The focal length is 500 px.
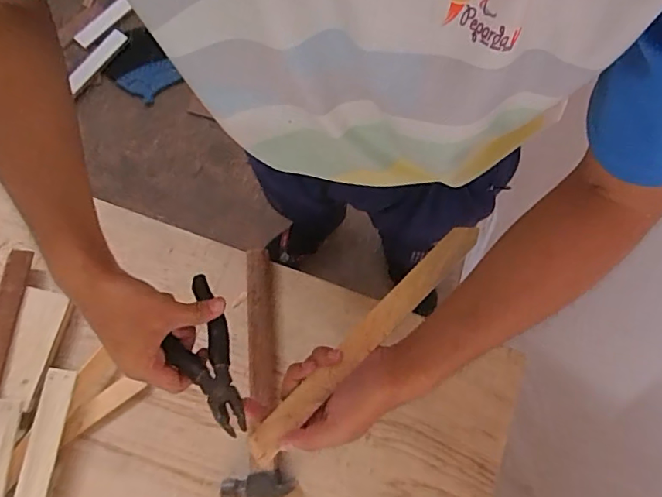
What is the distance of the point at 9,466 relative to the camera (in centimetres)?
63.9

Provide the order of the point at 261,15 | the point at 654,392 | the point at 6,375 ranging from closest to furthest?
the point at 261,15, the point at 6,375, the point at 654,392

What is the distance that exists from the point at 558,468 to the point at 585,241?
0.908m

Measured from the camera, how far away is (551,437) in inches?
43.39

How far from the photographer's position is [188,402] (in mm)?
678

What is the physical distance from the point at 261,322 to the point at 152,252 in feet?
0.612

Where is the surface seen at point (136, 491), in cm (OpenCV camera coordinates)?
(-24.1, 30.2, 65.8)

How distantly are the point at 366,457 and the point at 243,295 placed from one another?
26.3 centimetres

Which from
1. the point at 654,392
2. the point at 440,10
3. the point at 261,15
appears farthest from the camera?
the point at 654,392

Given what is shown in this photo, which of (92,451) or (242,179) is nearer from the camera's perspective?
(92,451)

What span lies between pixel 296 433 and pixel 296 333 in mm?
250

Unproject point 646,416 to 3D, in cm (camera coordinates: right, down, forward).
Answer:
(64.0, 34.1, 100.5)

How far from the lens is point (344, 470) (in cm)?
64.6

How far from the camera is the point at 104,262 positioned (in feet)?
1.407

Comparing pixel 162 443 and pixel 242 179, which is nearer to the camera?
pixel 162 443

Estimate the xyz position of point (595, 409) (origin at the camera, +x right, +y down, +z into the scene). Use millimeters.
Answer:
(569, 345, 1071)

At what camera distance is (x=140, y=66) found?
5.228 ft

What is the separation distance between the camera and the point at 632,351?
3.432 ft

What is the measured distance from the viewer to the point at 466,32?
0.258m

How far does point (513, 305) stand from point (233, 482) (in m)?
0.426

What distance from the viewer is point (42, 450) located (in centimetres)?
64.6

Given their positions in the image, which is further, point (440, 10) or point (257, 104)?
point (257, 104)

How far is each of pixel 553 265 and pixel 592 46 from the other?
176 millimetres
